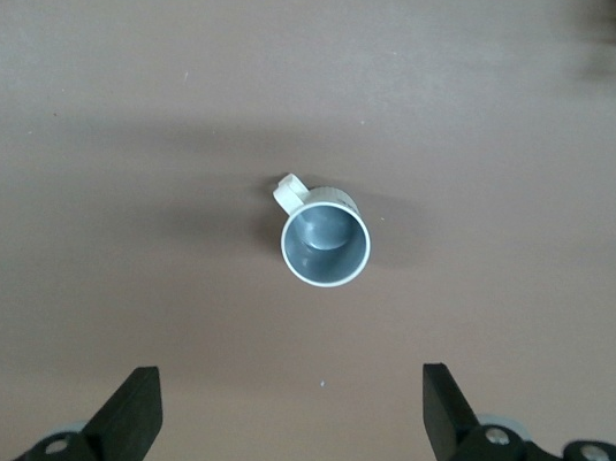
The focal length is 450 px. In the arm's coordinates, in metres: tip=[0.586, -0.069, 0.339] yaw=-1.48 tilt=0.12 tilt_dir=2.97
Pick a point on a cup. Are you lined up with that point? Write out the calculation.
Cup: at (325, 240)
Going straight down, the gripper lands at: (319, 192)
Error right in the image ≈ 0.006 m
Error up in the image ≈ -0.057 m
Image right, in the arm's axes = (cos(yaw), sin(yaw)) = (cos(-1.48), sin(-1.48)) = (0.091, -0.996)
Image up, in the arm's axes = (-sin(yaw), cos(yaw)) = (0.996, 0.091)
Move = error right * image right + error up * image up = 0.006 * (0.091, -0.996) + (-0.057) * (0.996, 0.091) = (-0.056, -0.011) m
New position = tip + move = (0.586, -0.069) + (-0.056, -0.011) = (0.530, -0.080) m
Length of the move = sqrt((-0.056)^2 + (-0.011)^2) = 0.057 m
Lined up (within 0.02 m)? 0.057 >= 0.02, so no
